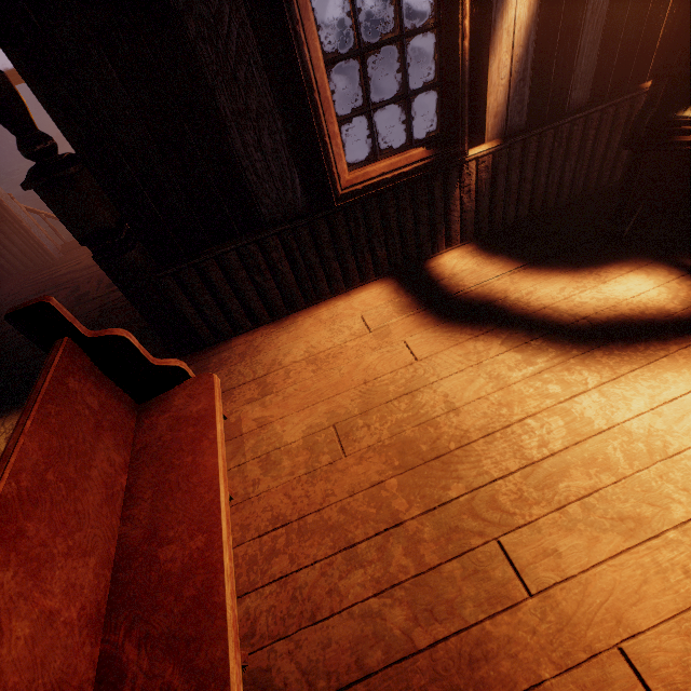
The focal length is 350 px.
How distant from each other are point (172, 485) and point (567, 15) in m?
4.07

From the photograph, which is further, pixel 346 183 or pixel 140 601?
pixel 346 183

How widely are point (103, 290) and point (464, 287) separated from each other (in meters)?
4.59

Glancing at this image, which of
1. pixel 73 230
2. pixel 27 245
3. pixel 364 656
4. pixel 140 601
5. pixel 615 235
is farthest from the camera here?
pixel 27 245

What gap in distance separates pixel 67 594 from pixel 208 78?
271 centimetres

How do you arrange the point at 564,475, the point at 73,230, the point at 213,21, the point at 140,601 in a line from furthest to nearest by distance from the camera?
the point at 73,230, the point at 213,21, the point at 564,475, the point at 140,601

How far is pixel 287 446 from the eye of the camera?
2.35 meters

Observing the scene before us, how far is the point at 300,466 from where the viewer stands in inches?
87.6

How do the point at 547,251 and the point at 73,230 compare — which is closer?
the point at 73,230

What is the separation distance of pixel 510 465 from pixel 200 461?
1686 mm

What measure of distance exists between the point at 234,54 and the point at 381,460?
263 cm

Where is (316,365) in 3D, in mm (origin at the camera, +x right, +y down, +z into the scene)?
(-233, 163, 2814)

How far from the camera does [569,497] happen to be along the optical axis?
176 centimetres

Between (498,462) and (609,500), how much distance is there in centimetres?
52

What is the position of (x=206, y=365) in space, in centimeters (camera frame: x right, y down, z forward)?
(-126, 18, 313)

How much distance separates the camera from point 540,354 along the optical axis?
2393 mm

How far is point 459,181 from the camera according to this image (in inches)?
120

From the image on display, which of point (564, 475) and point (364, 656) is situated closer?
point (364, 656)

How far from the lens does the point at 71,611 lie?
1.27 m

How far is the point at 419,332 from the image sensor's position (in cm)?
281

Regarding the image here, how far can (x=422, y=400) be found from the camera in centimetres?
236

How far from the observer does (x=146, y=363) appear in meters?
2.10

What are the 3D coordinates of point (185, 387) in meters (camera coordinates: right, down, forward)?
(-1.03, 0.27, 2.23)
